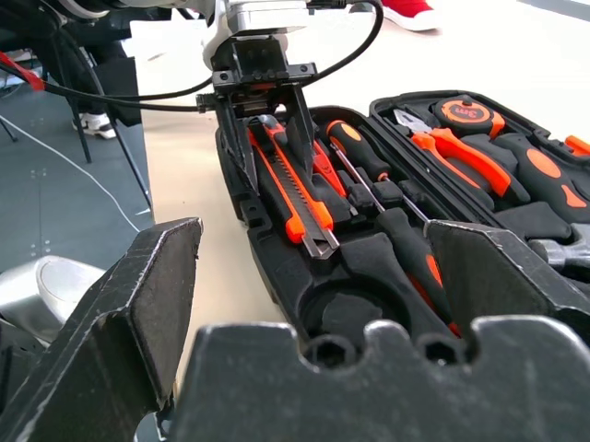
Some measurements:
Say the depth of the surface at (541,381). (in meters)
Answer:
about 0.043m
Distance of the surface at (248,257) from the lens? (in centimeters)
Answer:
about 24.3cm
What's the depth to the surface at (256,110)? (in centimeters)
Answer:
about 27.6cm
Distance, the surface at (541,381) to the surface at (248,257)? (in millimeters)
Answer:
about 208mm
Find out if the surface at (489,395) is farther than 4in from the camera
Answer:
nope
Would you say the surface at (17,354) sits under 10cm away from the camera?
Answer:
nope
